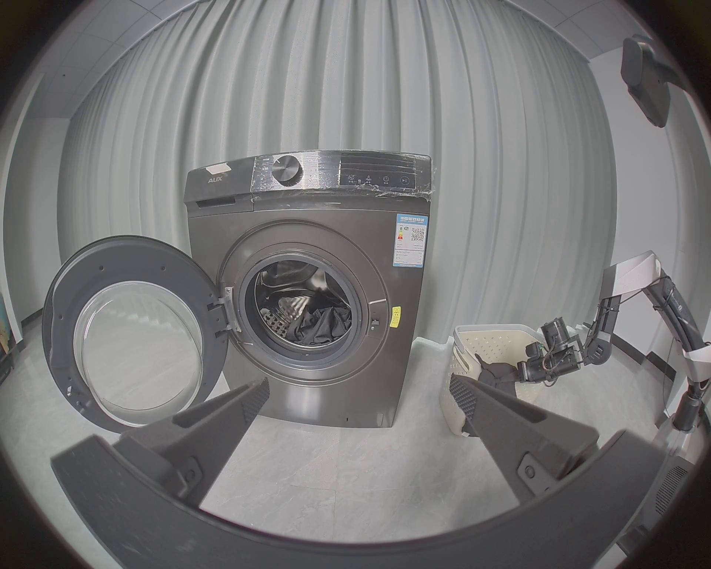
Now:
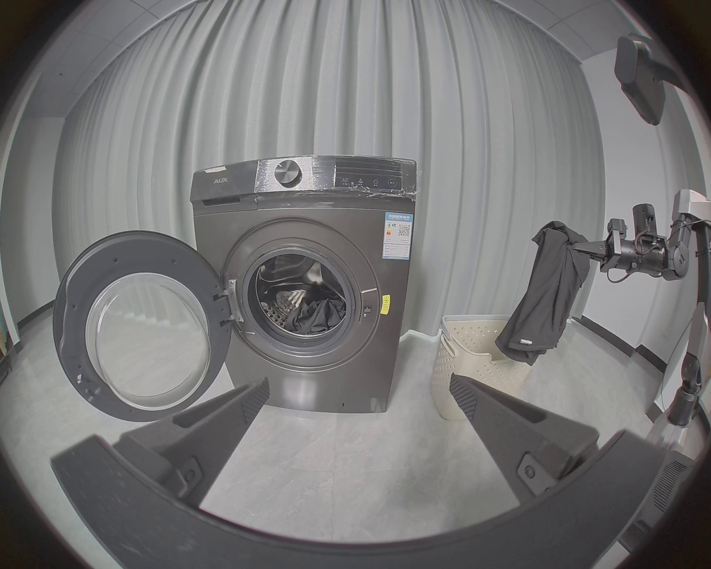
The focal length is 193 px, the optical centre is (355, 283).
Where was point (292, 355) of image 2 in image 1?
[294, 368]
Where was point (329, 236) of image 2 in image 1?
[334, 241]
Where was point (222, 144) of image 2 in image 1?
[224, 143]
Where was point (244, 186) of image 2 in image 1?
[240, 185]
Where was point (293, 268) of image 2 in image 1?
[296, 273]
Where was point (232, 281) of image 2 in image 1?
[229, 289]
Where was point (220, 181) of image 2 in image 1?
[214, 180]
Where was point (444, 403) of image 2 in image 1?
[454, 419]
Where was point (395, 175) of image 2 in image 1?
[407, 171]
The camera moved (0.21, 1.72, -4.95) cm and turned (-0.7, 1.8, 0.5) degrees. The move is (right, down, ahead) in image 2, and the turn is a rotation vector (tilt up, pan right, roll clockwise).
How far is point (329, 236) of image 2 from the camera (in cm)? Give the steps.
In image 1: (334, 241)
Lens distortion: small
Corrected for the turn = (334, 241) rotated by (0.7, -1.8, -0.5) degrees = (327, 239)
Parallax in y = 239 - 236 = 3 px, too small to triangulate
Depth by eye ≈ 45.0 cm
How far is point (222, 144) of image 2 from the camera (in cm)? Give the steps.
In image 1: (224, 143)
Lens distortion: too large to triangulate
Depth by eye ≈ 74.4 cm
